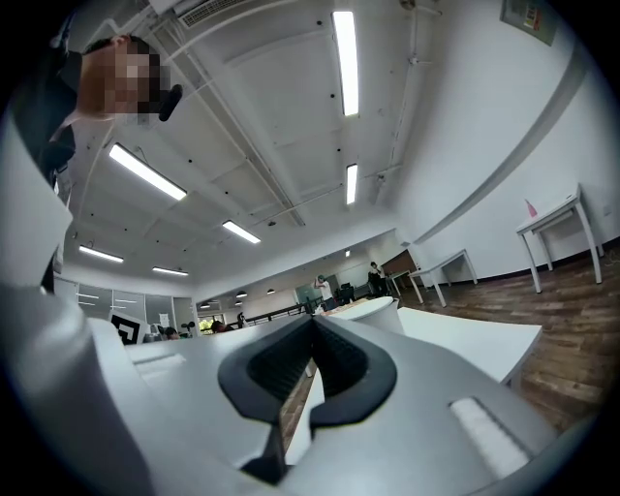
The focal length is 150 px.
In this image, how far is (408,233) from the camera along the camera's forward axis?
12.211 ft

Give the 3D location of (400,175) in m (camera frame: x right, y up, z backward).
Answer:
(2.117, 1.661, -3.045)

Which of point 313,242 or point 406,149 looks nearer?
point 406,149

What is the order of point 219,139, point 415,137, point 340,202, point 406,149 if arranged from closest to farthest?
point 219,139, point 415,137, point 406,149, point 340,202

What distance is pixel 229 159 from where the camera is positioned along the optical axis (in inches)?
81.42

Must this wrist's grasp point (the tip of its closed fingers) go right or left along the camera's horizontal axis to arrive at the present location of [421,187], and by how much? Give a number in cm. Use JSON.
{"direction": "right", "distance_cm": 227.8}

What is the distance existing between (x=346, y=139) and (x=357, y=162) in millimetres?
674

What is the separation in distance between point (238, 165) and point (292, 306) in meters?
4.436

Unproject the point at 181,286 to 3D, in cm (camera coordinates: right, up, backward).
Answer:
(-500.6, -159.1, -441.0)

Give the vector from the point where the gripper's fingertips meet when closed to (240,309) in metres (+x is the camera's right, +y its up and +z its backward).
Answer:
(-2.732, -2.420, -4.904)

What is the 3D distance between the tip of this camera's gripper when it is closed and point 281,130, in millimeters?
2573

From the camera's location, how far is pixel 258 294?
16.898 feet

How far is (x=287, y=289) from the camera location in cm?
512.1

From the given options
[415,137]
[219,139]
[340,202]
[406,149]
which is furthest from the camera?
[340,202]

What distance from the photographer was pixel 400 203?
354.8cm

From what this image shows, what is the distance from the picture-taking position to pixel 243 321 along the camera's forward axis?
244.5cm

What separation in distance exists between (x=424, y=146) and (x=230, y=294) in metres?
6.957

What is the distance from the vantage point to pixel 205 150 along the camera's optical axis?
69.44 inches

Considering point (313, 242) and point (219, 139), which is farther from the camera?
point (313, 242)

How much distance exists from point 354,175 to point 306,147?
0.979 metres

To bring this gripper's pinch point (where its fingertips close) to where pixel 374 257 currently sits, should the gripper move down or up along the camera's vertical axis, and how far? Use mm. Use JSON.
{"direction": "down", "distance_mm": 426}

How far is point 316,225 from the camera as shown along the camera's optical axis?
463.1cm

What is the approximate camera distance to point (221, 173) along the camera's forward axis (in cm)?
225.9

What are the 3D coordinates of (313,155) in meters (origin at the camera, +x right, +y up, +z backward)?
(0.014, 1.676, -2.510)

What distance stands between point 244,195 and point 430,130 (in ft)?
12.218

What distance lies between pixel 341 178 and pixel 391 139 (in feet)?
4.616

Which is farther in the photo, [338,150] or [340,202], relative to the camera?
[340,202]
